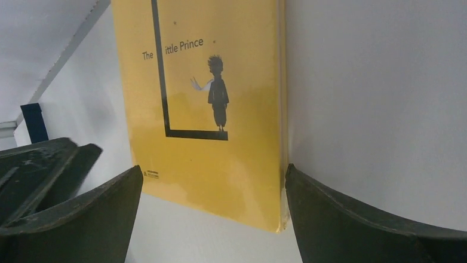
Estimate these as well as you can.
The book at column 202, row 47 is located 3.1 inches from the end effector's fingertips.
